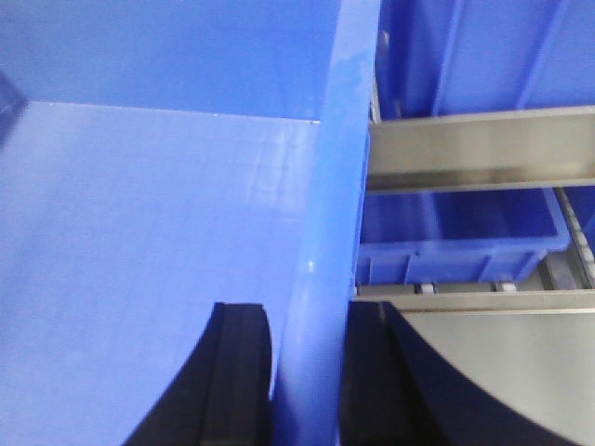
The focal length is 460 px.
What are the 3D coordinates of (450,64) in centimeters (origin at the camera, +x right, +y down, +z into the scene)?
(11.7, -10.9, 35.4)

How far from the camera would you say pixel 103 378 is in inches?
10.68

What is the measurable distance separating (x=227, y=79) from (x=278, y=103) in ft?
0.14

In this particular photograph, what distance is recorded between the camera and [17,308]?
298 millimetres

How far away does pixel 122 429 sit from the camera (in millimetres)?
263

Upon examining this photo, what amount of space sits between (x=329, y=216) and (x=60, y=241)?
26.9cm

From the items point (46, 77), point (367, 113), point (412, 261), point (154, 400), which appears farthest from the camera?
point (412, 261)

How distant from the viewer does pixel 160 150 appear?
0.33m

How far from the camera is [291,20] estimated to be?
28.2cm

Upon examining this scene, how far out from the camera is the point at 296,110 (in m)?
0.34

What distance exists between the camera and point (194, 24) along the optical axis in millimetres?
290

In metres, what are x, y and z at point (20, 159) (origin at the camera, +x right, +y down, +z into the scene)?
(-0.218, -0.037, 0.363)

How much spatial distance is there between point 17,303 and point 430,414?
30.8 centimetres

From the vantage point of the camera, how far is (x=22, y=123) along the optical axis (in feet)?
1.25

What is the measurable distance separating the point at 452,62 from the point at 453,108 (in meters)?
0.05

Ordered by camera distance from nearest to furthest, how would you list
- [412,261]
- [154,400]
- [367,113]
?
[367,113], [154,400], [412,261]

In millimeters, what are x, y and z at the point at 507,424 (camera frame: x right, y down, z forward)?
(30, 32, 67)

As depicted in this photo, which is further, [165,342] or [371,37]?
[165,342]

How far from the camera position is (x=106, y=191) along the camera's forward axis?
33.2 cm

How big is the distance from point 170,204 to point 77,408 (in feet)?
0.44

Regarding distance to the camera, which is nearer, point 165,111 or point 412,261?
point 165,111

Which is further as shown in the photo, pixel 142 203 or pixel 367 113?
pixel 142 203

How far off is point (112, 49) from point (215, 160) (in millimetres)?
104
